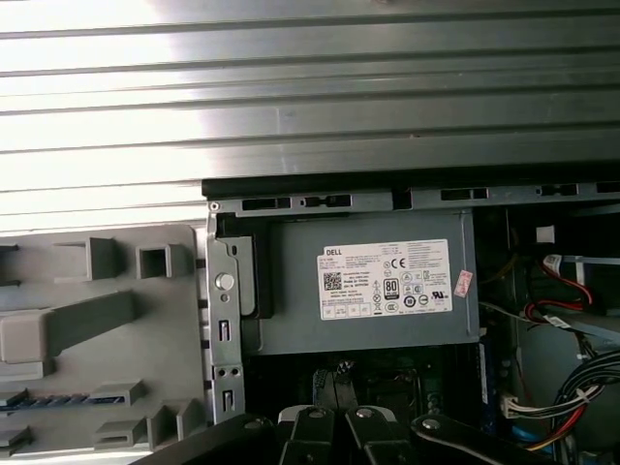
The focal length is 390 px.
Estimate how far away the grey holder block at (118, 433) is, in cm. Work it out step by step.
True size ≈ 2.2 cm
Edge pixels: (118, 422), (120, 447)
Size in pixels = √((120 − 118)² + (447 − 422)²) = 25 px
Depth = focal length × true size / size in pixels = 390 × 2.2 / 25 = 34.3 cm
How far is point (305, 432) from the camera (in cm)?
9.6
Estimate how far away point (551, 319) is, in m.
0.299
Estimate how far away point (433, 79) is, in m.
0.387
